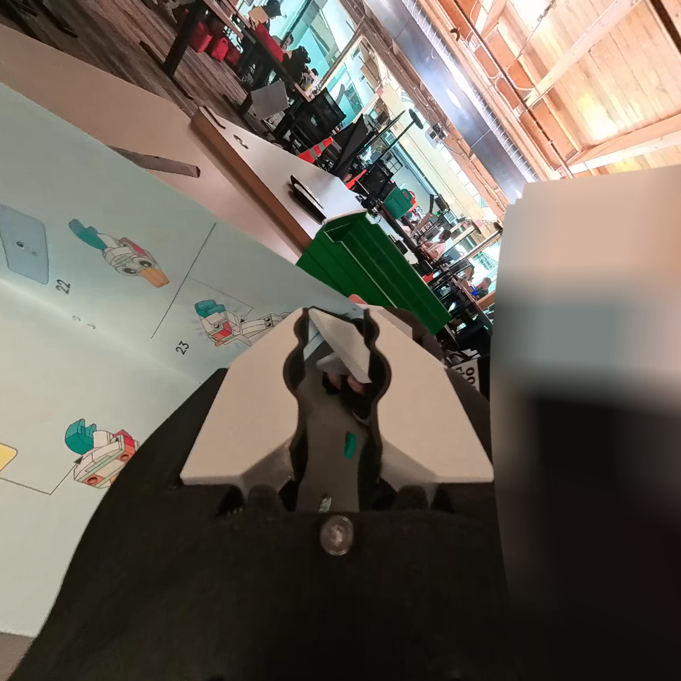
| lens-to-page at pixel x=110, y=331 distance (centimetres) | 18 |
| closest to lens, the surface at x=372, y=422 or the surface at x=56, y=22 | surface at x=372, y=422 |
| the surface at x=74, y=14 z-depth (centimetres) | 194 |
| measured depth of the surface at x=630, y=103 (centimetres) | 341 |
| camera-to-surface at x=399, y=41 distance (centimetres) | 495 |
| camera range to the surface at x=148, y=408 (centimetres) | 18 |
| the surface at x=516, y=118 camera range (centimetres) | 480 |
